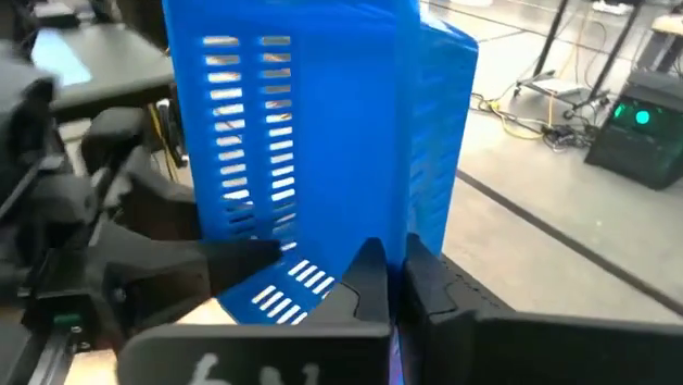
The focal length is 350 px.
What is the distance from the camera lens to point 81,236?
0.508 ft

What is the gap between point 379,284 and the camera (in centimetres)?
7.3

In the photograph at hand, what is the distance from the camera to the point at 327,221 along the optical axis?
20.1cm

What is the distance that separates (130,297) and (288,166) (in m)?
0.101

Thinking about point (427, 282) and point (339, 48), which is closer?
point (427, 282)

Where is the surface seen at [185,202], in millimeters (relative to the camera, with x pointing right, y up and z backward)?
(-86, -6, -193)

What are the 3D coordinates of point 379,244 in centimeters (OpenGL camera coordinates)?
(1.1, -1.5, -9.9)

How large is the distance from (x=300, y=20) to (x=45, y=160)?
12.6cm

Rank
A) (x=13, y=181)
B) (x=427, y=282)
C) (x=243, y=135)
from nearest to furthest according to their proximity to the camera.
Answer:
(x=427, y=282) → (x=13, y=181) → (x=243, y=135)

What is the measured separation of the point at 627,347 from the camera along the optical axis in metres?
0.033

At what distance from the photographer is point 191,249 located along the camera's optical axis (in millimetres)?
171

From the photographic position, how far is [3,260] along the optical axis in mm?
141

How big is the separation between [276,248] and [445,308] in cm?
15.2

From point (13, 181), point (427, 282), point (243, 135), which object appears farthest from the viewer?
point (243, 135)

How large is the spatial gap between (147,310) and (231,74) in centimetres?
11.7

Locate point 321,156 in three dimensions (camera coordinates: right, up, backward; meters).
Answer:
(-0.011, 0.020, -0.193)

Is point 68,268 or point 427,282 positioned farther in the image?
point 68,268

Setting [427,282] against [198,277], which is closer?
[427,282]

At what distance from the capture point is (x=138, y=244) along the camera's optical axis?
0.163m

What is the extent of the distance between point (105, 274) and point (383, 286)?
134 millimetres

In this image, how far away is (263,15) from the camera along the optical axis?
0.168 m

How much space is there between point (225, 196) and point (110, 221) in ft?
0.178

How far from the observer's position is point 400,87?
0.252ft
